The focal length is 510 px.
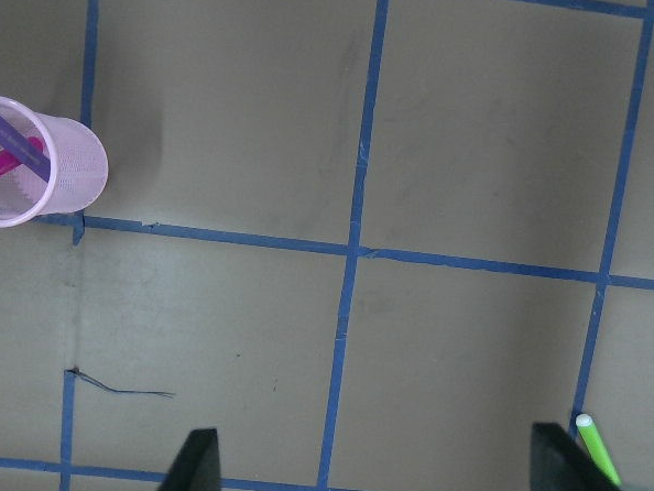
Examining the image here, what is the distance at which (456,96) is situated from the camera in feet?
1.490

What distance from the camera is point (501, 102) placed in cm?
45.6

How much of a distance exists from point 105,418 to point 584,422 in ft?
1.498

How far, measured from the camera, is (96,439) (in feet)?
1.588

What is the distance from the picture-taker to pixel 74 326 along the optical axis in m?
0.470

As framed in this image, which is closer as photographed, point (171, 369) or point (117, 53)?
point (117, 53)

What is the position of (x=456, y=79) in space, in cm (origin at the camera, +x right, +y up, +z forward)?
(11.4, 14.6, 45.2)

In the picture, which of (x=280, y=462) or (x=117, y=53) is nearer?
(x=117, y=53)

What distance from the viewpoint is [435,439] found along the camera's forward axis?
495mm

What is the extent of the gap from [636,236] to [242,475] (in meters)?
0.439

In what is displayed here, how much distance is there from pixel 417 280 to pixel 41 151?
1.095ft

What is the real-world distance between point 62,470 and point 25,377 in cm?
9.7

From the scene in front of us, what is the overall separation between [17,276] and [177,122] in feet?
0.664

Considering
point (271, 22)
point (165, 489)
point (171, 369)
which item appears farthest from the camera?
point (171, 369)

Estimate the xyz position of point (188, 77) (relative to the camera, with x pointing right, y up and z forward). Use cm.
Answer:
(-12.0, 14.5, 44.6)

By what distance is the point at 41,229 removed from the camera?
458 mm

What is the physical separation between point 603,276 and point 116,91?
474 millimetres

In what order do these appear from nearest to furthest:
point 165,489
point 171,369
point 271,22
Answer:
point 165,489 → point 271,22 → point 171,369

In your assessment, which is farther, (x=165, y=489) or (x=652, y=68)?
(x=652, y=68)

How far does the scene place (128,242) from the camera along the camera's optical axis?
0.463 m

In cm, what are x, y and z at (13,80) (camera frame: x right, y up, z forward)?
(-27.0, 14.2, 44.3)

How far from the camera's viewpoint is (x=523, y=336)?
484mm

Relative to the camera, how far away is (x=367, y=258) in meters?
0.471
